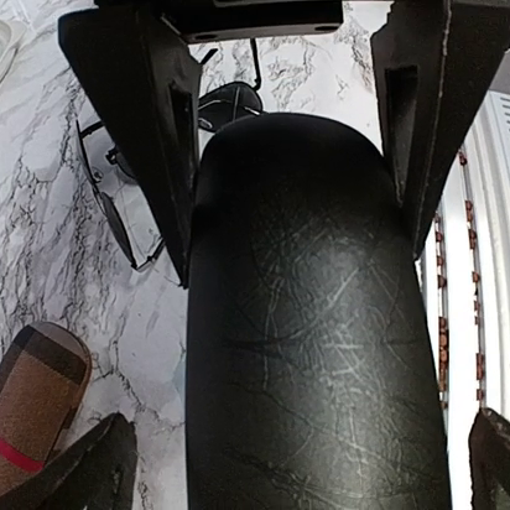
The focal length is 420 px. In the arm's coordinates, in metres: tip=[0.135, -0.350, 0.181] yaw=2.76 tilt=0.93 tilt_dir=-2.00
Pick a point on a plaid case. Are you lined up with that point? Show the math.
Plaid case: pixel (37, 386)
Going straight down, the gripper lands at: (301, 439)
Gap right in the image ~ -0.157 m
Gap up in the image ~ 0.016 m
Image right, in the arm's axes = (cos(yaw), sin(yaw)) = (cos(2.76), sin(2.76)) = (-0.928, 0.372)
Image up, in the arm's axes = (-sin(yaw), cos(yaw)) = (-0.372, -0.928)
Move = gap right * image right + gap up * image up = -0.157 * (-0.928, 0.372) + 0.016 * (-0.372, -0.928) = (0.140, -0.073) m
Target = tip + move = (0.135, -0.350) + (0.140, -0.073) = (0.275, -0.423) m
Distance to move = sqrt(0.140**2 + (-0.073)**2) = 0.158 m
Lined up (within 0.02 m)? 0.158 >= 0.02, so no
